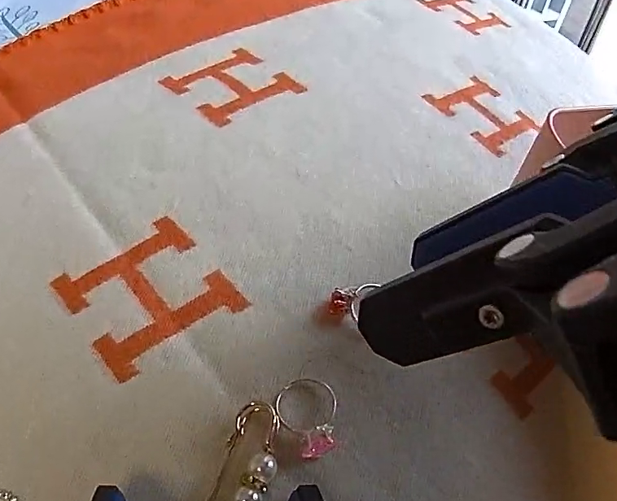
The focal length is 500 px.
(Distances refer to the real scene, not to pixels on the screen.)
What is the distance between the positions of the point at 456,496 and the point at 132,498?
90mm

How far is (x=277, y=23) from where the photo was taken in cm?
24.4

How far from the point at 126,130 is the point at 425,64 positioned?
0.483 feet

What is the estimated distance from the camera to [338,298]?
0.488ft

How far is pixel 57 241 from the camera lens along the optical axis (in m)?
0.155

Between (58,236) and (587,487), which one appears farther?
(58,236)

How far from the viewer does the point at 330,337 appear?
0.147 m

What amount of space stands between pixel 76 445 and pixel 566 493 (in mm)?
149

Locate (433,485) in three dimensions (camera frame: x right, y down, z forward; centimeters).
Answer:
(3.7, 6.2, 12.6)

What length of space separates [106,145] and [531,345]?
6.68 inches

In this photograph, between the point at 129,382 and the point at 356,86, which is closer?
the point at 129,382

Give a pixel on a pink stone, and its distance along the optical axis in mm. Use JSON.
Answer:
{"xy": [318, 445], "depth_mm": 124}

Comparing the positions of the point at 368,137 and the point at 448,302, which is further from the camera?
the point at 368,137

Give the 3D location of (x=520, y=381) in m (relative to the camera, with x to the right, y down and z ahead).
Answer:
(0.070, 0.037, 0.148)

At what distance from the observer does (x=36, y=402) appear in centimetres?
12.3

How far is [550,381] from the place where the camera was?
150mm

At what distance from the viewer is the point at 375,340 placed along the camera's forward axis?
114 millimetres

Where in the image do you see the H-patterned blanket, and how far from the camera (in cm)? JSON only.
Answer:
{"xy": [40, 246], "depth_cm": 15.3}

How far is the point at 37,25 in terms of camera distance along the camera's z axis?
24.2 centimetres
